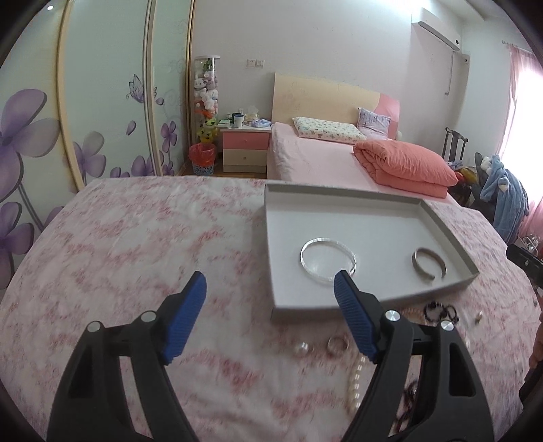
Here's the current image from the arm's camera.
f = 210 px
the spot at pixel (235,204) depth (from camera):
0.332 m
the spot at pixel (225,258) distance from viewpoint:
0.241 m
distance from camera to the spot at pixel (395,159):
1.050 m
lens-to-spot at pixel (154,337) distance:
0.060 m
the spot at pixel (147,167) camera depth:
1.269 m
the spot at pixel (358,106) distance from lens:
1.877 m
